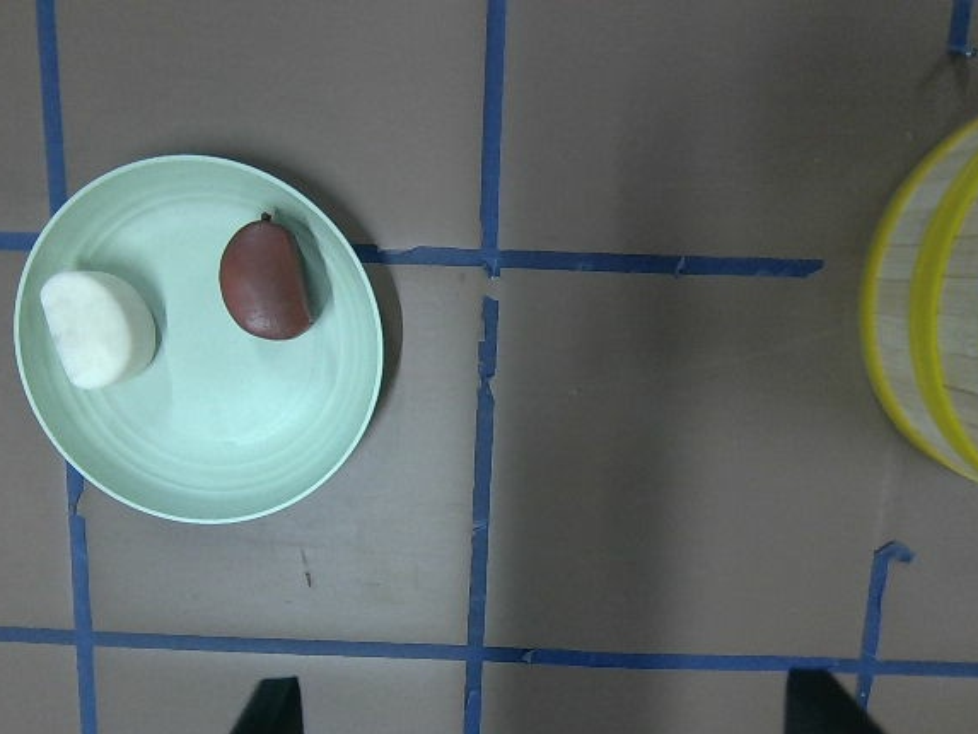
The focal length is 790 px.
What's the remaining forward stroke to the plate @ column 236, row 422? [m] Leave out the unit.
0.301
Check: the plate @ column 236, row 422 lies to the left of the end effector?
Yes.
